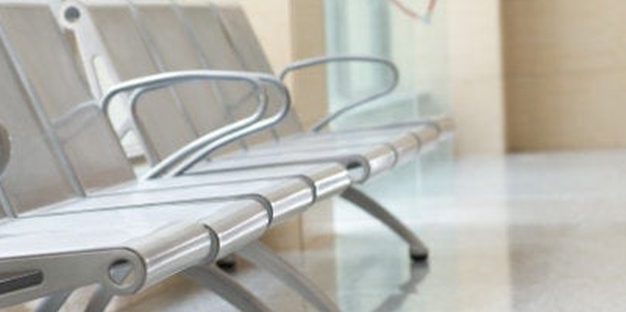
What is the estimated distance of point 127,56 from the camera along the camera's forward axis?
17.2 ft

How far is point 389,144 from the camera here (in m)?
5.63

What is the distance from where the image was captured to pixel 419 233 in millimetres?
7551

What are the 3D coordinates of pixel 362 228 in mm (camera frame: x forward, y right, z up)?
(7857, 226, -328)

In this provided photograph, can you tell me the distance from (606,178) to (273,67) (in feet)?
11.9

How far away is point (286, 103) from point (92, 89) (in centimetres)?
93

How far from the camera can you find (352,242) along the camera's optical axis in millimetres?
7335

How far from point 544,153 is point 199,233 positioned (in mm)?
9854

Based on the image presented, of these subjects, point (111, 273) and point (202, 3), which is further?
point (202, 3)

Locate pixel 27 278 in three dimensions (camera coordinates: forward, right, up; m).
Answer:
(3.14, -0.52, -0.22)

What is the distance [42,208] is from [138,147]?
91.1 inches

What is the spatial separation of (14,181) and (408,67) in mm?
6087

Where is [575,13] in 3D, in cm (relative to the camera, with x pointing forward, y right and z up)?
(1376, 206, 112)

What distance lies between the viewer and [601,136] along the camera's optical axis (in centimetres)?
1375

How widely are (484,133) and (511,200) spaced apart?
13.8 feet

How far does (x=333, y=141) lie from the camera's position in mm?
5979

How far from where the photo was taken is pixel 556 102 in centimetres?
1380

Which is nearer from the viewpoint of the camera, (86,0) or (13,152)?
(13,152)

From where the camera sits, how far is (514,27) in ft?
45.3

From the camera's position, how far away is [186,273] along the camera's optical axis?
14.5ft

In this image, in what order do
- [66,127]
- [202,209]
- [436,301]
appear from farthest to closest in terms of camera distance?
[436,301] > [66,127] > [202,209]

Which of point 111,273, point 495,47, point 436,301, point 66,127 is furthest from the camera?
point 495,47
